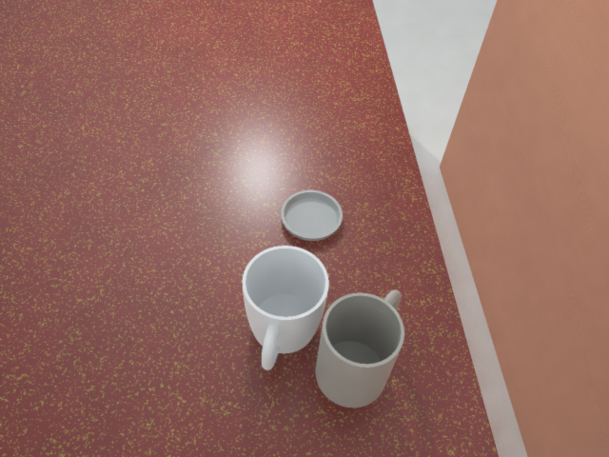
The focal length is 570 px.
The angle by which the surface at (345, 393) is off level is 90°.
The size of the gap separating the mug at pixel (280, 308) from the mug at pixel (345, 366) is 1.0cm.
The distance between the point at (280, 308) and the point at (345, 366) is 14.3cm.
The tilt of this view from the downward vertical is 37°.
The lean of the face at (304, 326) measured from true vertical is 2°.
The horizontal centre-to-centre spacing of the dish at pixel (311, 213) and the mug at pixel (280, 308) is 14.6cm.
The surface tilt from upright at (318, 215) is 90°.
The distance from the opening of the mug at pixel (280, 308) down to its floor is 8.0cm.
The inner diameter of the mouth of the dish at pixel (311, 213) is 6.8cm.
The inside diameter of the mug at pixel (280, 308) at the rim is 7.6cm.
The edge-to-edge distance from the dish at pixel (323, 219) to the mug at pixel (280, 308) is 7.2cm.
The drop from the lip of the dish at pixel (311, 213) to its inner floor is 0.8cm.
